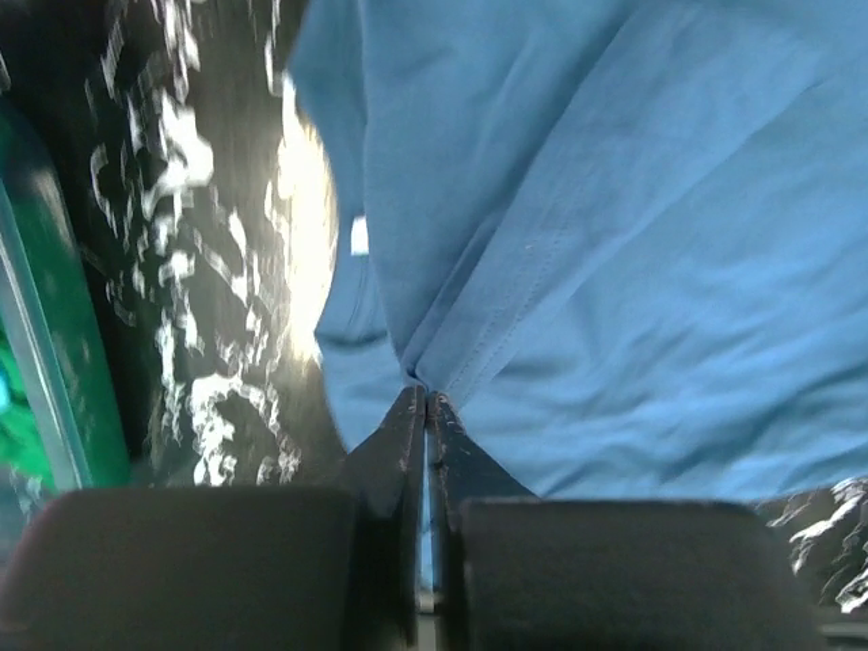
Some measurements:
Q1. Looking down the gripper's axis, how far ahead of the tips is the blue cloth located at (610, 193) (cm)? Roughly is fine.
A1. ~13 centimetres

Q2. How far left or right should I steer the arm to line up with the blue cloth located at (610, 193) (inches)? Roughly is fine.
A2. 3 inches to the right

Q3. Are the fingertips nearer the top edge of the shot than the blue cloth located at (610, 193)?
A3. no

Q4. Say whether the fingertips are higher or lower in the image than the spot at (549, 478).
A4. higher

